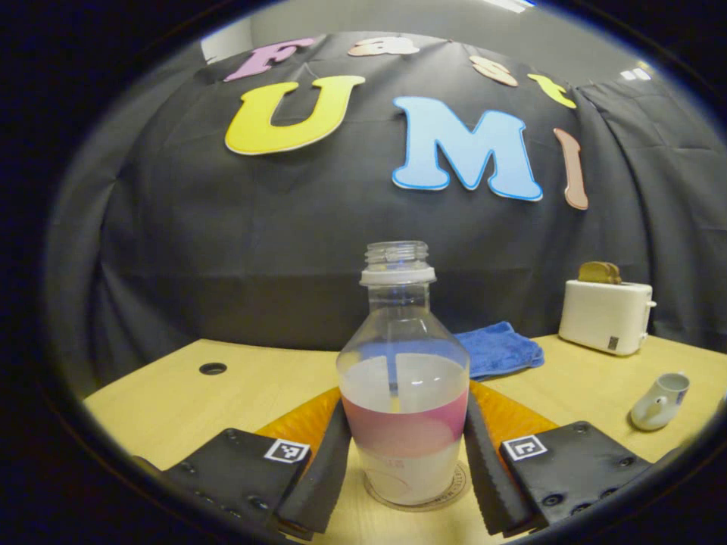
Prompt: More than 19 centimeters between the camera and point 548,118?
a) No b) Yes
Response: b) Yes

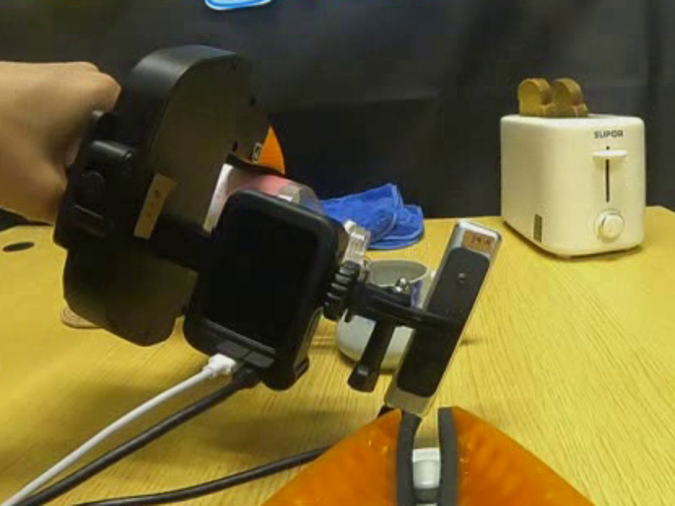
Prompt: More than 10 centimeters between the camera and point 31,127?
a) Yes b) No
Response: a) Yes

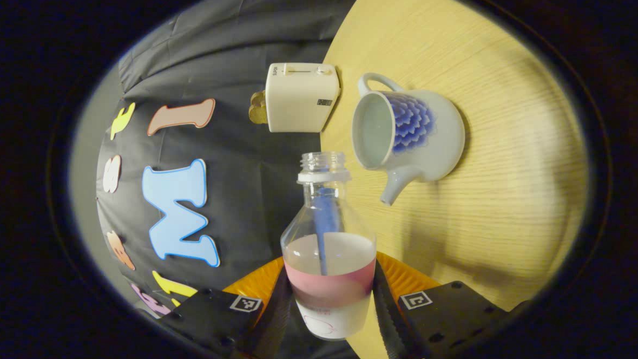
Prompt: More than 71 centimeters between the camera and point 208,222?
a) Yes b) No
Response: b) No

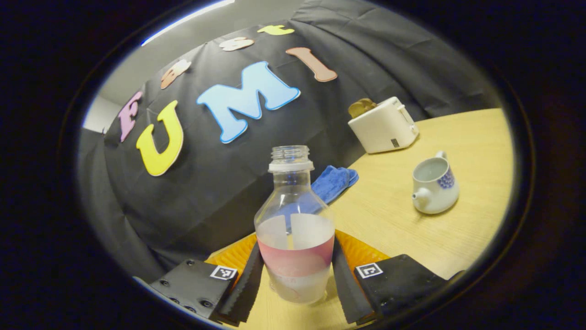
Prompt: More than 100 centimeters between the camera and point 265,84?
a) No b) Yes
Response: a) No

